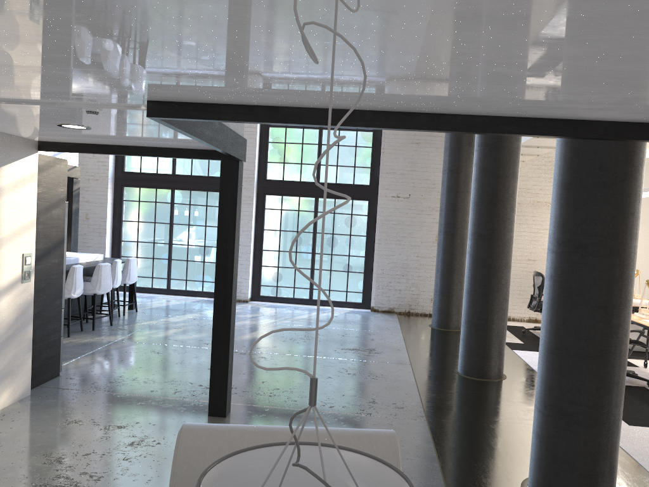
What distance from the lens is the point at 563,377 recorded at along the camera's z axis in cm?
352

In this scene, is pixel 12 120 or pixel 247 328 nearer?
pixel 12 120

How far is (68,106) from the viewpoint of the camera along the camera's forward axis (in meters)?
3.07

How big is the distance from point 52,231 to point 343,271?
6787 millimetres

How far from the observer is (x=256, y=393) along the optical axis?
5.53m

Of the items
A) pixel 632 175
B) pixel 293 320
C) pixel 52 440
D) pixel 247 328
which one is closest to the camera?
pixel 632 175

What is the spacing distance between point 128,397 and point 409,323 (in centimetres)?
588

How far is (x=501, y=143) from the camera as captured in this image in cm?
641

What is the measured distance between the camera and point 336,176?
37.4 ft

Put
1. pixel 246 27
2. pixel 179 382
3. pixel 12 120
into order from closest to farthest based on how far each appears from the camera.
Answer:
pixel 246 27, pixel 12 120, pixel 179 382

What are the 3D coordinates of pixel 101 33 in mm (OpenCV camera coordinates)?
(-712, -698, 1797)

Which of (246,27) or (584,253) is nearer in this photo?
(246,27)

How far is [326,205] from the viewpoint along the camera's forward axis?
1145 centimetres

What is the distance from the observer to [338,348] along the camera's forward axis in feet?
25.4

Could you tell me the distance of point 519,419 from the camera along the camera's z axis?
5.24 m

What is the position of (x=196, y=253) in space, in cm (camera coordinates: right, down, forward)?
(-267, 2, 1173)

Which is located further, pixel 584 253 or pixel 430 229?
pixel 430 229

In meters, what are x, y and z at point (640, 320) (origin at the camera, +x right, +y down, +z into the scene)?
(3.97, 0.86, 7.06)

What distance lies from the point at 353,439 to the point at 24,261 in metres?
3.68

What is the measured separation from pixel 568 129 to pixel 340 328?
6.81 metres

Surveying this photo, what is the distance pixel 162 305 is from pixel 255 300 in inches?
78.3

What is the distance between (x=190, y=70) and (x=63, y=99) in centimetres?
114

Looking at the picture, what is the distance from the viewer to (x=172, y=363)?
21.1ft
